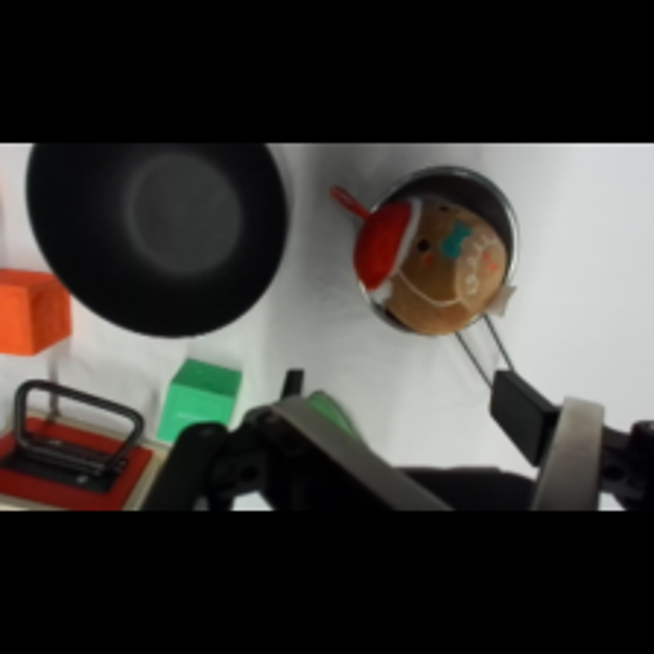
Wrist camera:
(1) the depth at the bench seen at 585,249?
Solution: around 13.1 in
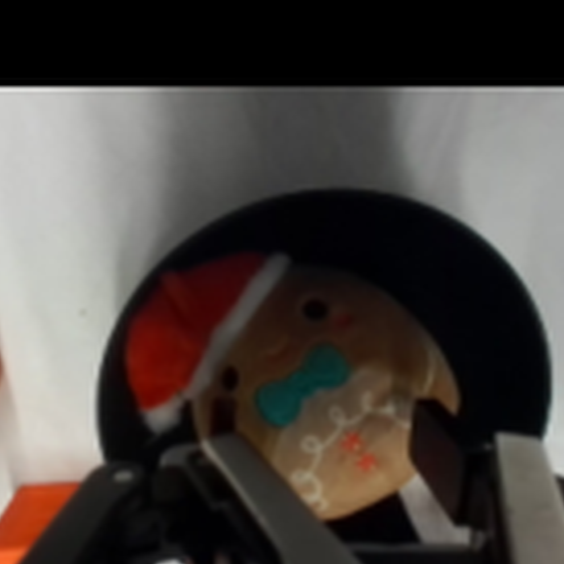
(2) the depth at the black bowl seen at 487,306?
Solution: around 8.0 in
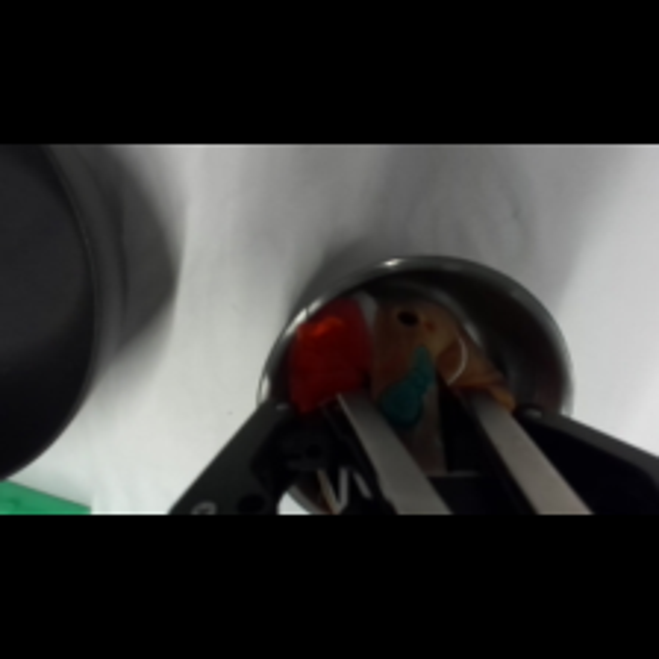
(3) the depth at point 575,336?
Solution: around 7.3 in
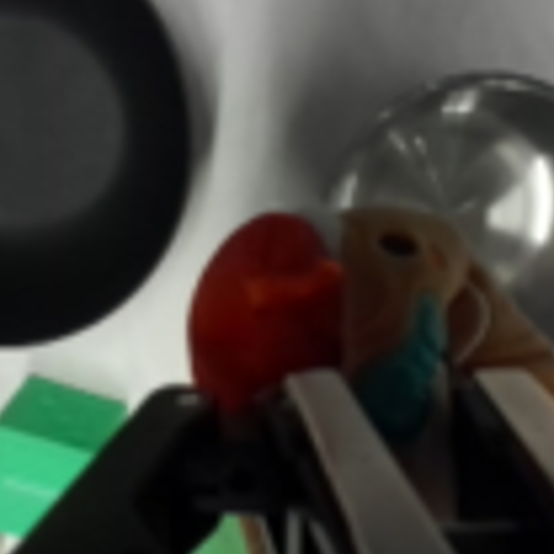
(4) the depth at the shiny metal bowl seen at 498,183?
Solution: around 11.6 in
